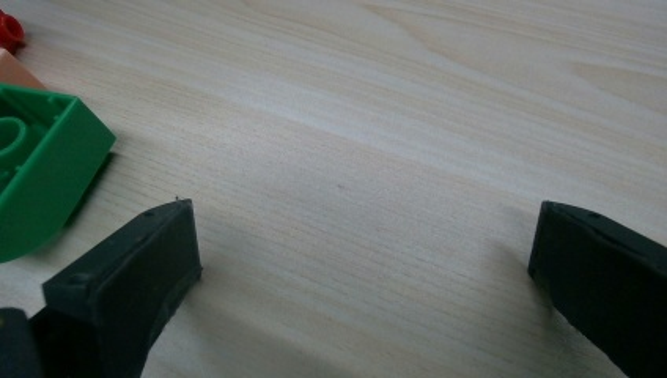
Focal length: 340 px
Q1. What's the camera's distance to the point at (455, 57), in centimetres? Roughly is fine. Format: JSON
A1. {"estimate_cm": 14}

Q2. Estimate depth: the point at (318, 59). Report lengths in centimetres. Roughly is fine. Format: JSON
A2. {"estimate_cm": 14}

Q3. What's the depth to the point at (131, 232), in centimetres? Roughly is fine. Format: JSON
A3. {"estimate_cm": 6}

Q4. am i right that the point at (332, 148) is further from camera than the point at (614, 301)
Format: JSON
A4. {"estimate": true}

